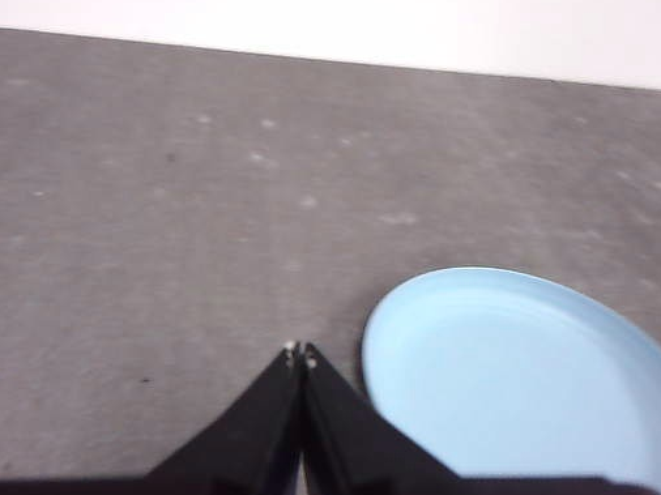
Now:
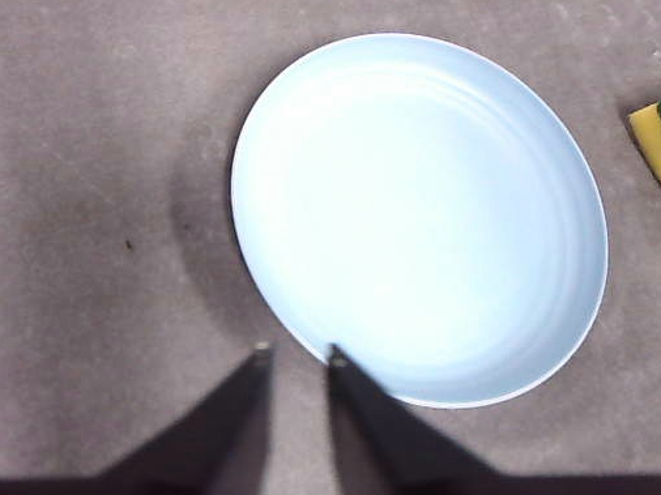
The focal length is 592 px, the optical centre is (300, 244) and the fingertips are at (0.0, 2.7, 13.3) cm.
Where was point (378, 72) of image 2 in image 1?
[485, 295]
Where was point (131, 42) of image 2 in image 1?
[298, 263]
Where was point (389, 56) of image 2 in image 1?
[494, 286]
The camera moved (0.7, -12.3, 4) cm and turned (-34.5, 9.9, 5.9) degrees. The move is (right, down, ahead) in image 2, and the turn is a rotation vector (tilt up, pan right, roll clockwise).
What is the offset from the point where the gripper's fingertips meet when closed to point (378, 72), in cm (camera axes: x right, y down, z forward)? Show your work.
Match in image 1: (485, 295)
Lens distortion: small
Corrected for the turn = (485, 295) rotated by (34.5, -9.9, -5.9) degrees = (378, -104)
Parallax in y = -104 − 72 = -176 px
Pixels from centre = -104 − 244 = -348 px
Depth = (focal length × move down − pixels from centre × move ahead) ÷ parallax = (592 × (-12.3) − (-348) × 4) ÷ (-176) = (-7281.6 − (-1392)) ÷ (-176) = -5889.6 ÷ (-176) = 33.5 cm
Right of the camera = (x − centre x) × depth ÷ focal length = (378 − 300) × 33.5 ÷ 592 = 4.4 cm
Down from the camera = (y − centre y) × depth ÷ focal length = (72 − 244) × 33.5 ÷ 592 = -9.7 cm
Offset = (right, down, depth) − fingertips = (4.4, -9.7, 33.5) − (0.0, 2.7, 13.3) = (4.4, -12.4, 20.2) cm
If I closed now, would that point be between the fingertips? no
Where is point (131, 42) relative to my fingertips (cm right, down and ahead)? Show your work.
Match in image 1: (298, 263)
Lens distortion: small
Corrected for the turn = (298, 263) rotated by (34.5, -9.9, -5.9) degrees = (162, -133)
Parallax in y = -133 − 42 = -175 px
Pixels from centre = -133 − 244 = -377 px
Depth = (focal length × move down − pixels from centre × move ahead) ÷ parallax = (592 × (-12.3) − (-377) × 4) ÷ (-175) = (-7281.6 − (-1508)) ÷ (-175) = -5773.6 ÷ (-175) = 33.0 cm
Right of the camera = (x − centre x) × depth ÷ focal length = (131 − 300) × 33.0 ÷ 592 = -9.4 cm
Down from the camera = (y − centre y) × depth ÷ focal length = (42 − 244) × 33.0 ÷ 592 = -11.3 cm
Offset = (right, down, depth) − fingertips = (-9.4, -11.3, 33.0) − (0.0, 2.7, 13.3) = (-9.4, -14.0, 19.7) cm
If I closed now, would that point be between the fingertips? no
